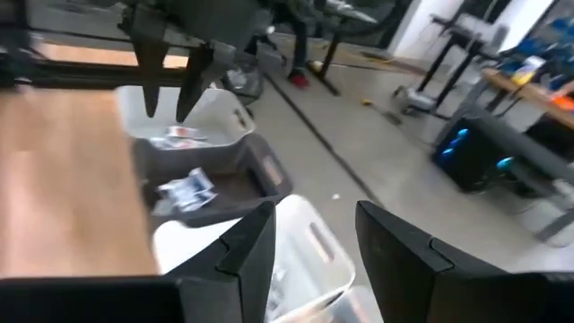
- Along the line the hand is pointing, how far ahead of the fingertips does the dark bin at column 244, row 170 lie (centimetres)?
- ~37.8 cm
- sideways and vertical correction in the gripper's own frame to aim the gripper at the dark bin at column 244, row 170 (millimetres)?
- Left by 95 mm; down by 139 mm
